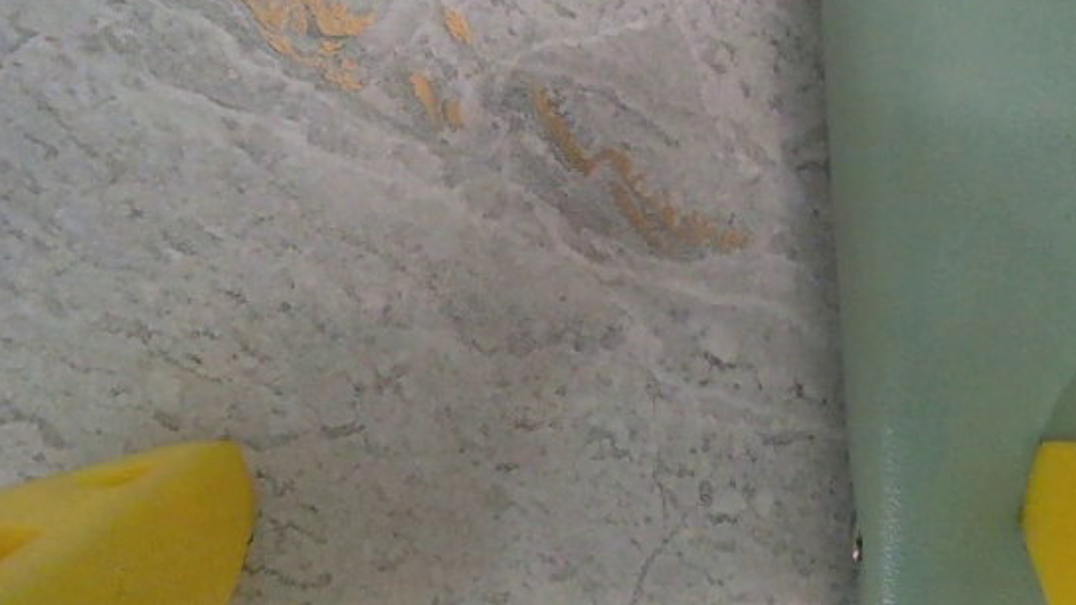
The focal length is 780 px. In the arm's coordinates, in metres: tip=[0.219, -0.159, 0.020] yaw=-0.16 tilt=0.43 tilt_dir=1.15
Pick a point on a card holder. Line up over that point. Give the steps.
Card holder: pixel (1031, 157)
Where the gripper would land: (628, 462)
Offset right in the picture ≈ 0.042 m
Offset up in the picture ≈ 0.040 m
Picture right, in the arm's axes = (cos(yaw), sin(yaw)) = (cos(-0.16), sin(-0.16)) = (0.987, -0.159)
Picture up, in the arm's axes = (-sin(yaw), cos(yaw)) = (0.159, 0.987)
Move = offset right × picture right + offset up × picture up = 0.042 × (0.987, -0.159) + 0.040 × (0.159, 0.987) = (0.048, 0.033) m
New position = tip + move = (0.219, -0.159) + (0.048, 0.033) = (0.267, -0.126) m
Distance to move = √(0.048² + 0.033²) = 0.058 m
Lined up before moving (within 0.02 m)? 0.058 ≥ 0.02, so no
